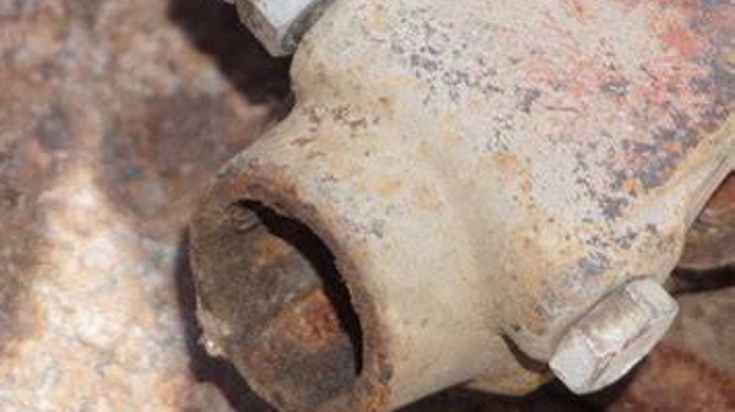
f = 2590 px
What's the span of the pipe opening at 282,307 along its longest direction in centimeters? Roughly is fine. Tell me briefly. Estimated 3 cm.
